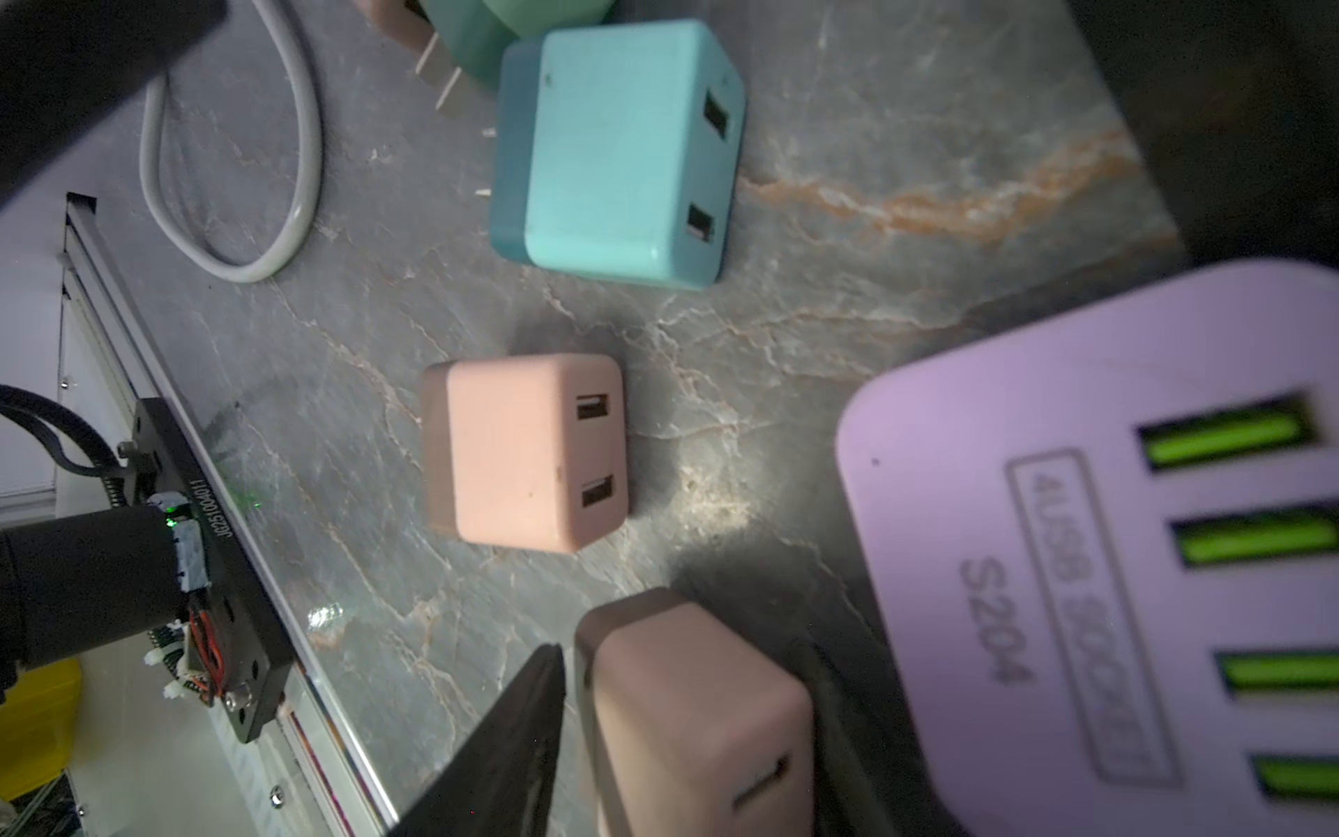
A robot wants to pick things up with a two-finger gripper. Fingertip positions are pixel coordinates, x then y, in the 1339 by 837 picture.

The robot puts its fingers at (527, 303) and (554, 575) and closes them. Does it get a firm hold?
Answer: Yes

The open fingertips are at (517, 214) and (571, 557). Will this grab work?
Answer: No

